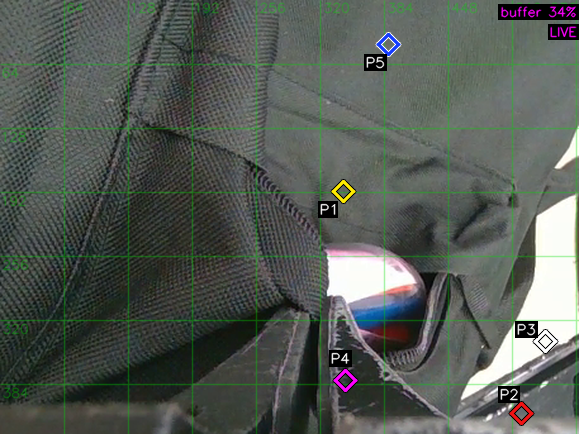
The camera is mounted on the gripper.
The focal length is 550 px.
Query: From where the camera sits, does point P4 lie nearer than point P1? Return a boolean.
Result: true
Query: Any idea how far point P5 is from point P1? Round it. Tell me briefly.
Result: Estimated: 0.07 m.
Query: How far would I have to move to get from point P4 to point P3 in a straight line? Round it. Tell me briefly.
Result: It's about 0.39 m.
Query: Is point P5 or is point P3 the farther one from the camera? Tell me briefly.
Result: Farther: point P3
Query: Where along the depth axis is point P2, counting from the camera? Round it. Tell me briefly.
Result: Depth: 0.41 m.
